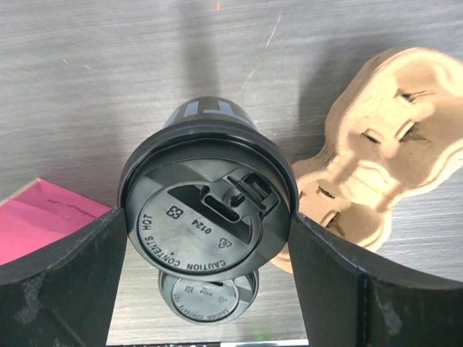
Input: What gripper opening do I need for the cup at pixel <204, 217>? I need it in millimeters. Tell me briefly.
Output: About 82 mm.
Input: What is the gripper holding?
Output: A cup with a black lid
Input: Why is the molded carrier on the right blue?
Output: The molded carrier isn't blue; it's tan.
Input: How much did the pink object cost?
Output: Can't tell from the photo
